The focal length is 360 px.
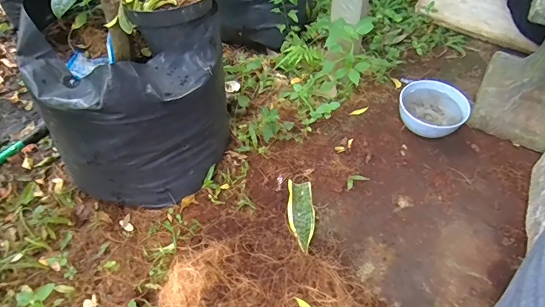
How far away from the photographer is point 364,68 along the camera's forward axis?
2.882ft

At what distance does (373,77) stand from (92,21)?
2.238ft

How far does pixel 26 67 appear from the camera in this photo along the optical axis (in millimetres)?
595

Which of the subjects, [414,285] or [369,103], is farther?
[369,103]

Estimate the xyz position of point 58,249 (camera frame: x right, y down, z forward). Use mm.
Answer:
(-391, 176, 665)

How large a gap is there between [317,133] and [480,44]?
622 millimetres

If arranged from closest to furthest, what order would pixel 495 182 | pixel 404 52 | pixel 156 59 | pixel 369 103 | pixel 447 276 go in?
pixel 156 59 → pixel 447 276 → pixel 495 182 → pixel 369 103 → pixel 404 52

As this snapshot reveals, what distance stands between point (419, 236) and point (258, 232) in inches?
11.87

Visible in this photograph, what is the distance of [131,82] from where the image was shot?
20.86 inches

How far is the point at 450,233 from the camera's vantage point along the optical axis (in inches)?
27.46

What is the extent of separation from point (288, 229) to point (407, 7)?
0.899m

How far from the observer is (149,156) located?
622mm

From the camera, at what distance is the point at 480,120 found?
842mm

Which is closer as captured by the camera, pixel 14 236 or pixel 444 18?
pixel 14 236

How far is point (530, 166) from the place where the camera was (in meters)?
0.779

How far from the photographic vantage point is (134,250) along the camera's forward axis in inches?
26.43

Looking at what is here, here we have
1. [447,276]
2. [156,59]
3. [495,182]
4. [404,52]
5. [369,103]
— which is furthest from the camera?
[404,52]

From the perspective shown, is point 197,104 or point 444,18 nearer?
point 197,104

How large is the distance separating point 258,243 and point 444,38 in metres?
0.866

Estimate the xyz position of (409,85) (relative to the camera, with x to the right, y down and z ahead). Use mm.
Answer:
(322, -159, 855)

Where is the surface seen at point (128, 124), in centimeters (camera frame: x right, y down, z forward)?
(-22.3, -4.4, 56.2)

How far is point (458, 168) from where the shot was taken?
30.76 inches

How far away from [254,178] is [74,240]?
1.183ft
